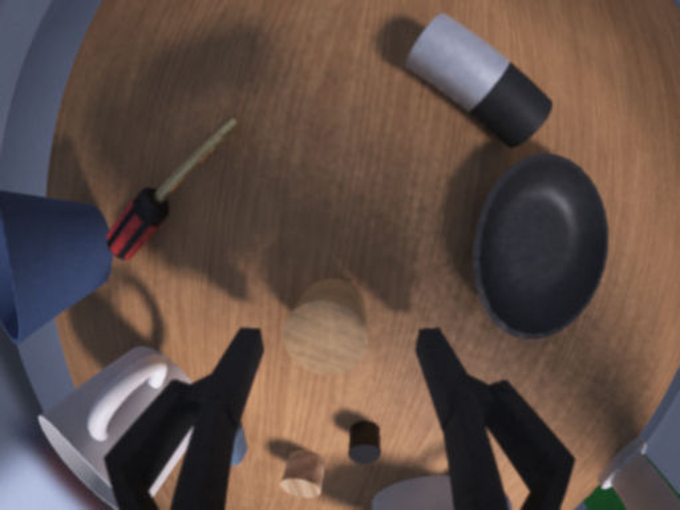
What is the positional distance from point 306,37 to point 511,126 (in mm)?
109

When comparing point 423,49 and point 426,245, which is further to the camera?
point 426,245

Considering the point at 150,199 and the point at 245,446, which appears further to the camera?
the point at 245,446

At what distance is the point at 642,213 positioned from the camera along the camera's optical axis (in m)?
0.104

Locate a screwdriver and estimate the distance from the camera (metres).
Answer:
[154,203], 0.113 metres

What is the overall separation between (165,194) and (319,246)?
0.275 ft

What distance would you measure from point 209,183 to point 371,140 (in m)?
0.084

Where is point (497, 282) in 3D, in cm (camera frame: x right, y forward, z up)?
(7.7, 11.7, -1.3)

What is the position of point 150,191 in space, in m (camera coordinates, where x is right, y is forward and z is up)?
(-0.098, 0.114, 0.033)

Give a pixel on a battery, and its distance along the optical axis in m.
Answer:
(480, 80), 0.080 m

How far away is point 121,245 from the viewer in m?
0.114

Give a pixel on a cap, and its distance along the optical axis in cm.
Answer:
(364, 442), 12.5 cm

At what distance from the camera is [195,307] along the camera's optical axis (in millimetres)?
139

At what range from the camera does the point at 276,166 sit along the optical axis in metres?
0.122

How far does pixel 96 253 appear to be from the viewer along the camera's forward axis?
0.399ft

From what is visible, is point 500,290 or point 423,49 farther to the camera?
point 500,290

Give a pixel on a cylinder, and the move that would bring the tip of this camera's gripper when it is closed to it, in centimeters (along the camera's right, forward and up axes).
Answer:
(327, 328), offset (-0.5, -0.9, 0.9)

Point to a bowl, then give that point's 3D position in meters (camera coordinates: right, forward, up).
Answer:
(539, 246), at (0.104, 0.113, 0.004)

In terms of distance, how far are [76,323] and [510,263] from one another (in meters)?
0.335

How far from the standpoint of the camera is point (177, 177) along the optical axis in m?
0.111

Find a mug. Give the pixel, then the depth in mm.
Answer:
(105, 411), 70 mm

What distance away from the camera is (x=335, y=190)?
0.122m

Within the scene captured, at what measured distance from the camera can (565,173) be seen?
0.096 m
